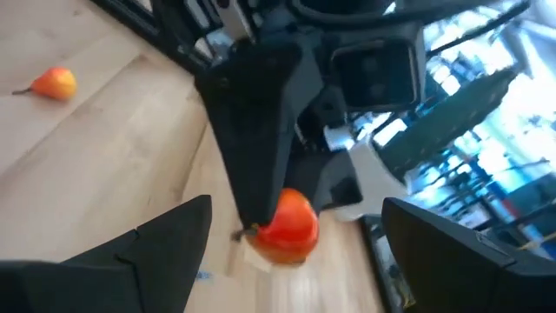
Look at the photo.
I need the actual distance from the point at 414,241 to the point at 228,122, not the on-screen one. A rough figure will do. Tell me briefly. Around 4 inches.
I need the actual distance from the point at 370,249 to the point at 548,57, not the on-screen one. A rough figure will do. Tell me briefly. Around 180 inches.
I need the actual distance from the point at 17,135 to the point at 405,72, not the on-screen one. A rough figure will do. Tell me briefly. Around 12 inches.
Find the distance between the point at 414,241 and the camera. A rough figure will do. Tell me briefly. About 3 inches.
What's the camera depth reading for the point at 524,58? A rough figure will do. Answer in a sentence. It's about 142 inches away.
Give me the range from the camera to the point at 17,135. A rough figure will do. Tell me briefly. Roughly 9 inches from the viewpoint.
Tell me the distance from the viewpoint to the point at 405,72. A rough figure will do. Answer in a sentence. The point at 405,72 sits about 6 inches away.
